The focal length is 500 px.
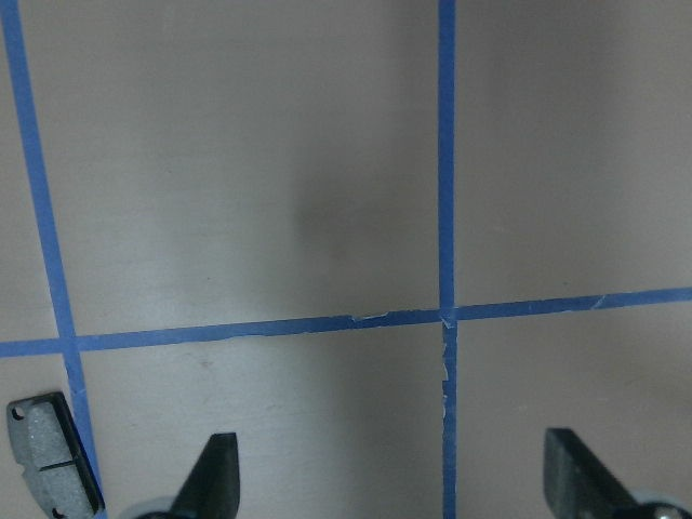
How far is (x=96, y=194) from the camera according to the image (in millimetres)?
294

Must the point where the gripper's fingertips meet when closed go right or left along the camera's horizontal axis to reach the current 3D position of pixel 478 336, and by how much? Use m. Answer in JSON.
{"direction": "right", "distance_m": 0.075}

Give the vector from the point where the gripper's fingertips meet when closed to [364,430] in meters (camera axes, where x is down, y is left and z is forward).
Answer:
(0.059, 0.001, 0.184)

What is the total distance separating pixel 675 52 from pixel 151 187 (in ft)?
1.084

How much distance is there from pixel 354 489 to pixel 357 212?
196 mm

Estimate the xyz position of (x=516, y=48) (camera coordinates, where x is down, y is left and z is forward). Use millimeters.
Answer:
(-128, -100, 299)

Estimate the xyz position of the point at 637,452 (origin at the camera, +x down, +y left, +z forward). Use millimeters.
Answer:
(141, -214, 370)

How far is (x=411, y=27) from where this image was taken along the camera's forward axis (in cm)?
29.1

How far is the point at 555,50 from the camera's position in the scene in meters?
0.302

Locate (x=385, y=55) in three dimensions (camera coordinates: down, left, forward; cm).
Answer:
(-12.1, -2.1, 29.3)

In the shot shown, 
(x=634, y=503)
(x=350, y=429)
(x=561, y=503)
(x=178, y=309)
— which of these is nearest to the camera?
(x=634, y=503)

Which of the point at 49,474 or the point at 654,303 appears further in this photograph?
the point at 654,303

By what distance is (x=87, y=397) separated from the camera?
32.1 cm

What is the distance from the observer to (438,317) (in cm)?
33.2

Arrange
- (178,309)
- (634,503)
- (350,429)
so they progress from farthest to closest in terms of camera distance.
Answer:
(350,429), (178,309), (634,503)

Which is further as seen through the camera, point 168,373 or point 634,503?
point 168,373

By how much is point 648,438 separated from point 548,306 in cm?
13.5

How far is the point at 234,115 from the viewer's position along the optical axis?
0.960 ft

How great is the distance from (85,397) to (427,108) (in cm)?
28.1

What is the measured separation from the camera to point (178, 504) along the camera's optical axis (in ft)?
0.363

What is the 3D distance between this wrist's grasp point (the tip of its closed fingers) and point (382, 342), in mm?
172

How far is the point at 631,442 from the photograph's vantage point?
0.368 meters

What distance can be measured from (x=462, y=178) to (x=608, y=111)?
100mm

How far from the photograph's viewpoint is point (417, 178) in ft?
1.020

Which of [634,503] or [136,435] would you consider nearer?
[634,503]

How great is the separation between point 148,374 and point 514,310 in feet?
0.796

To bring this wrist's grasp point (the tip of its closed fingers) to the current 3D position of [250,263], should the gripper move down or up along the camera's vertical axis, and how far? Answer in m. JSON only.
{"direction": "up", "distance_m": 0.056}
